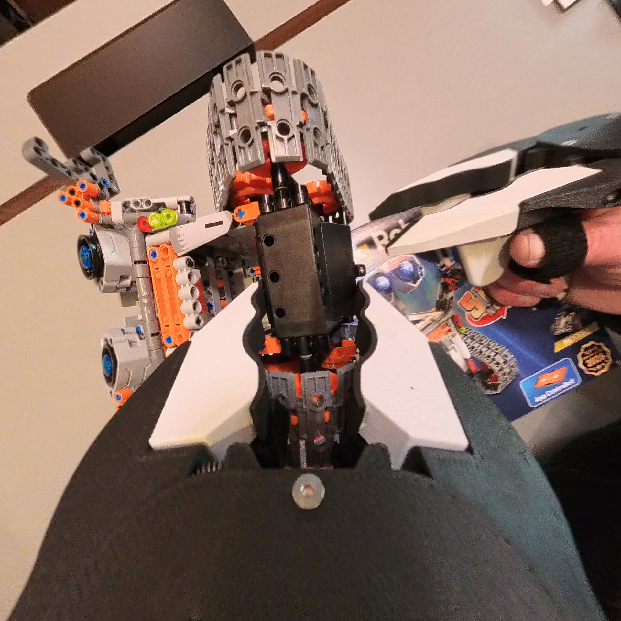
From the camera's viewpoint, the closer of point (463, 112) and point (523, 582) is point (523, 582).
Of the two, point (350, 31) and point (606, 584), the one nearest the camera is point (606, 584).
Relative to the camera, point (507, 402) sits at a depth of 0.236 metres.
